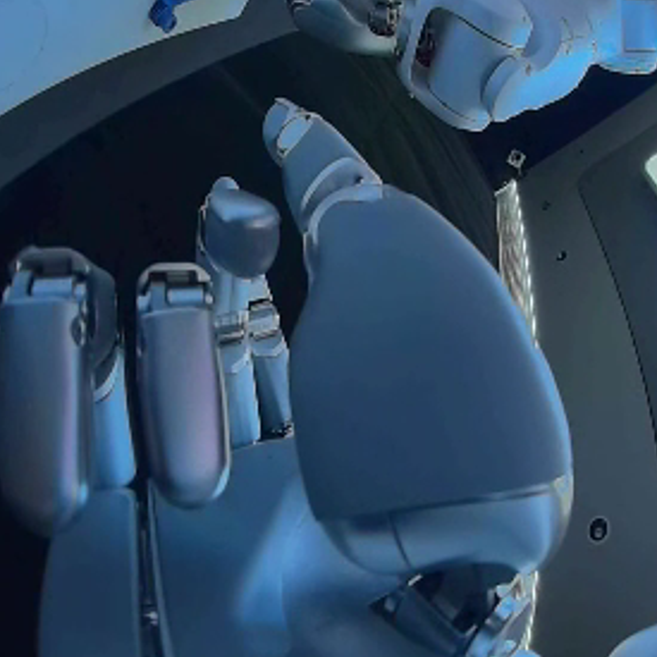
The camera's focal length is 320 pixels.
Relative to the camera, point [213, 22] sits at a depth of 29 centimetres.
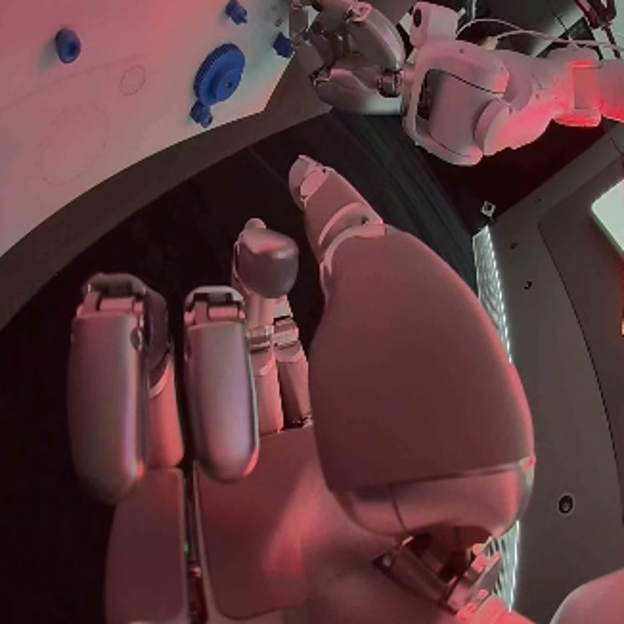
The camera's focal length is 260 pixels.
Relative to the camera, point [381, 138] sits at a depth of 177 centimetres.
